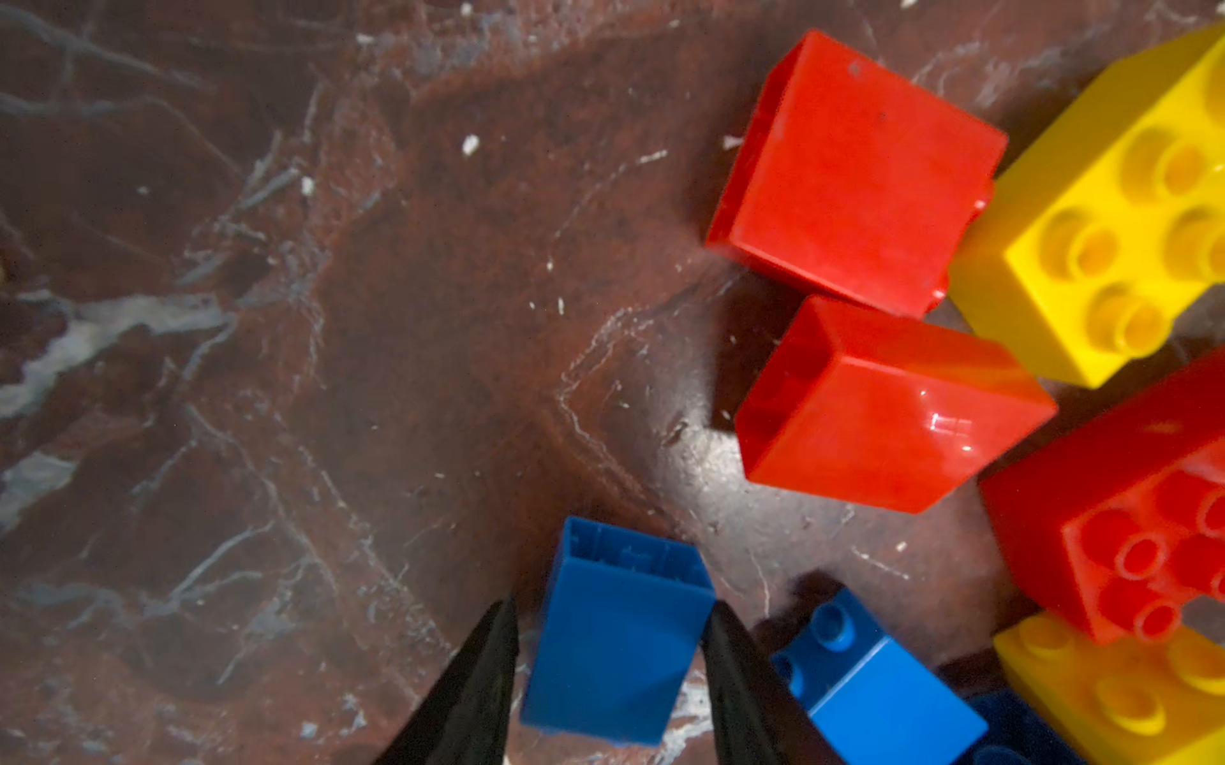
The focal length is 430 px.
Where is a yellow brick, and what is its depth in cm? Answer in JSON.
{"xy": [1091, 253], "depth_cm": 7.1}
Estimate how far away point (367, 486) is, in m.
0.093
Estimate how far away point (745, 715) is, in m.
0.068
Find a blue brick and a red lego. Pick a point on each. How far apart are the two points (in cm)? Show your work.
Blue brick: pixel (631, 593), depth ≈ 8.5 cm
Red lego: pixel (887, 402), depth ≈ 6.9 cm
Offset across the image ≈ 5.4 cm
Depth offset = 8.5 − 6.9 = 1.6 cm
Distance = √(offset across the image² + depth offset²) = √(5.4² + 1.6²) = 5.6 cm
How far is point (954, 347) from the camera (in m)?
0.074
